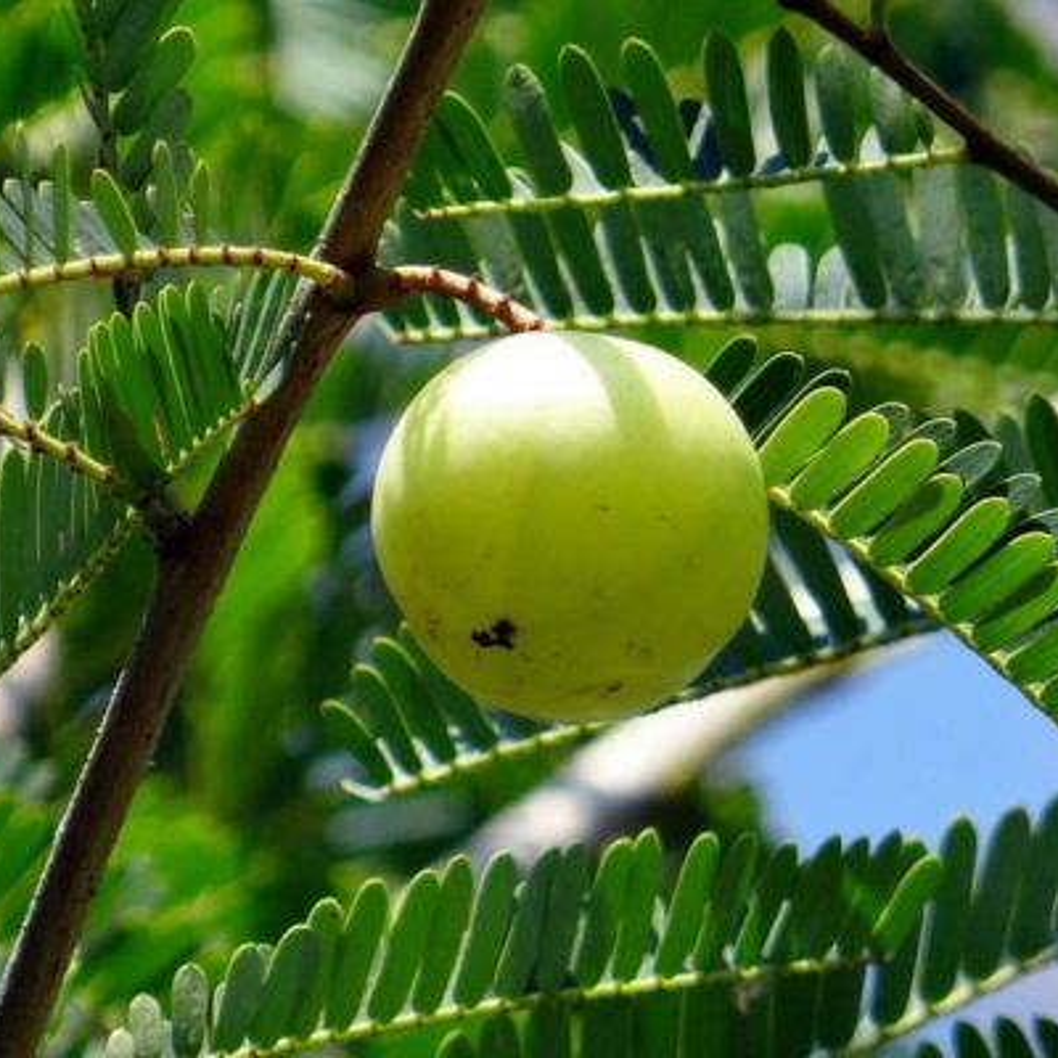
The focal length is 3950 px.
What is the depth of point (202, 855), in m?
0.45
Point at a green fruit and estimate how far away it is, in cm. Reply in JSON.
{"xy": [569, 525], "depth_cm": 29.6}
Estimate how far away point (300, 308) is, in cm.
31.5
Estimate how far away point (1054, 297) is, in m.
0.39
